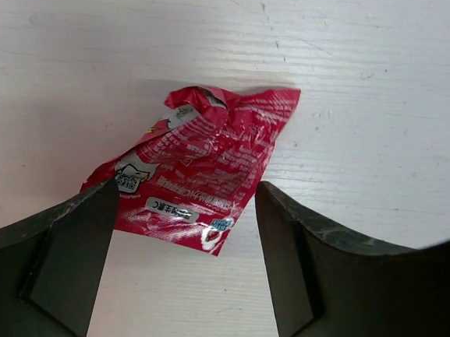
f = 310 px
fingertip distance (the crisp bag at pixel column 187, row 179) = 0.006 m
